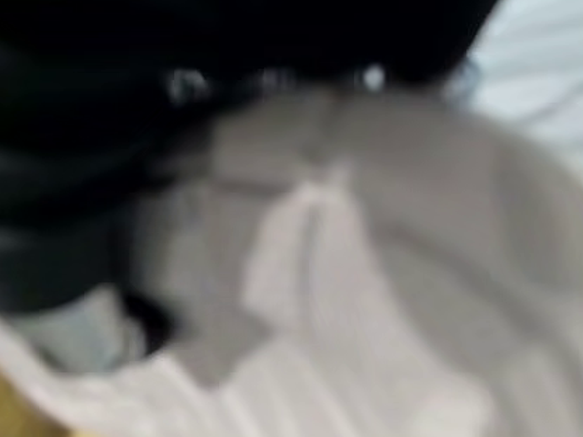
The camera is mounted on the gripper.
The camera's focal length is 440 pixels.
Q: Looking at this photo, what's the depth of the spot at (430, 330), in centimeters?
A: 7.1 cm
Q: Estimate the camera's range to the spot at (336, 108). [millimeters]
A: 75 mm
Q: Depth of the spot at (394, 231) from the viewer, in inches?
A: 2.7 in
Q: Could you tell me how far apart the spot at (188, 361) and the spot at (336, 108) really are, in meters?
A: 0.056 m
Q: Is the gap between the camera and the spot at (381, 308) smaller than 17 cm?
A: Yes
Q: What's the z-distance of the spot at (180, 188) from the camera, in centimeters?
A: 7.4 cm
